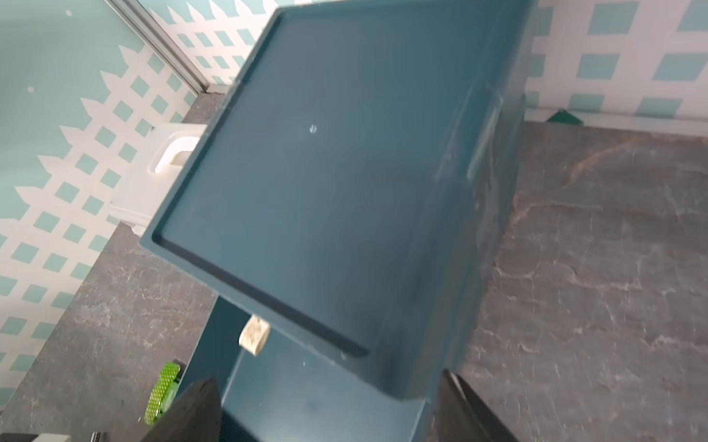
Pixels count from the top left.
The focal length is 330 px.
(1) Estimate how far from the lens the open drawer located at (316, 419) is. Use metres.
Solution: 0.269 metres
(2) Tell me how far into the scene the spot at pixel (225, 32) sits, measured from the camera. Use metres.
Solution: 0.553 metres
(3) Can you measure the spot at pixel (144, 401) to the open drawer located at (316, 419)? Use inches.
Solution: 12.0 inches
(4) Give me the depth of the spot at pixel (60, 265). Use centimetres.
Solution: 58.0 centimetres
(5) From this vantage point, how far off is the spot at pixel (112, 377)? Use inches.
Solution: 17.8 inches
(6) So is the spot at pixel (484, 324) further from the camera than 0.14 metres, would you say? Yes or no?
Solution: yes
